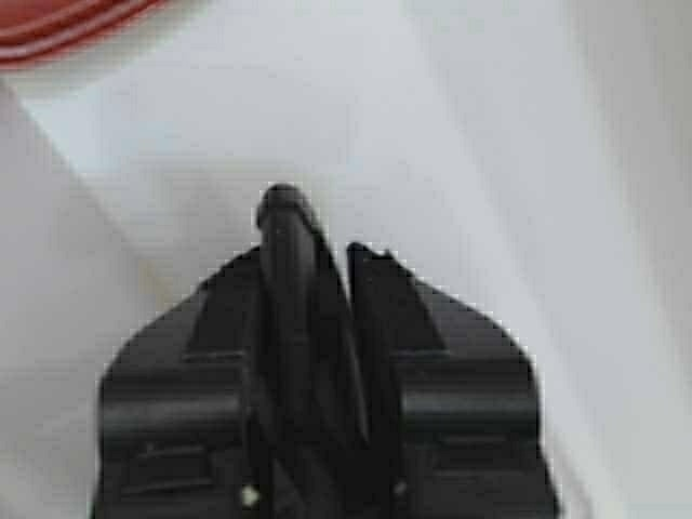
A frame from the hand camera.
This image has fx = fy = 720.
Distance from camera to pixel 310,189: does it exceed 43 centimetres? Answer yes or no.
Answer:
No
